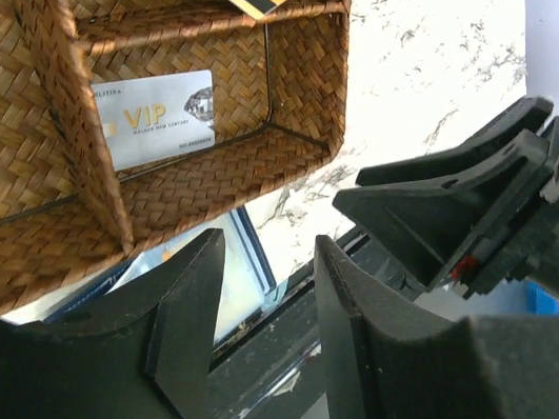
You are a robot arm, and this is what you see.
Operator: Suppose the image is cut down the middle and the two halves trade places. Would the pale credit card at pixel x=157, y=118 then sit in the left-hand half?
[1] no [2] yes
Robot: 1
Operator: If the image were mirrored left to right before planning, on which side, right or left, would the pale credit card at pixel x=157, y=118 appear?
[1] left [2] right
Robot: 2
